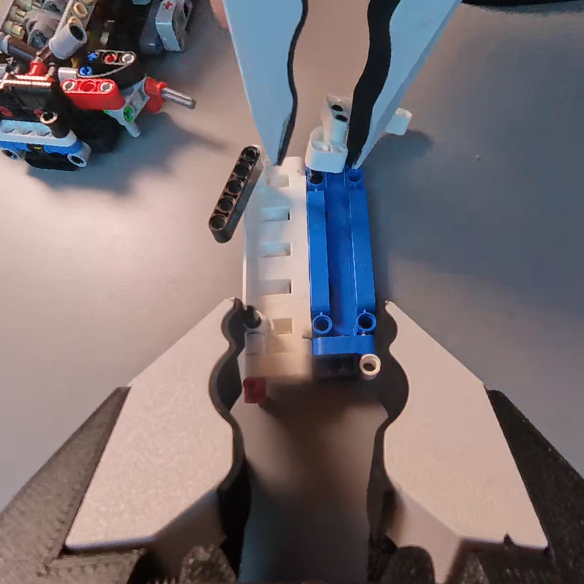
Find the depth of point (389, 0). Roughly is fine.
13 cm.
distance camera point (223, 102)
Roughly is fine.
21 cm.
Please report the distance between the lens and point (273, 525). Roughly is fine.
13 cm.
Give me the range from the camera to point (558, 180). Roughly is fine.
17 cm.
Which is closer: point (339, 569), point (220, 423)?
Point (220, 423).
